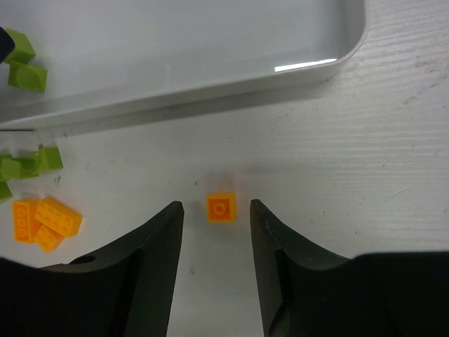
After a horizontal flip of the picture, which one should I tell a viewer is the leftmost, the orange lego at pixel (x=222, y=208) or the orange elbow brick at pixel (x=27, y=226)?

the orange lego

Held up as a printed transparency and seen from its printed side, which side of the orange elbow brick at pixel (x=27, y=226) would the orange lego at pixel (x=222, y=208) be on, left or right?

right

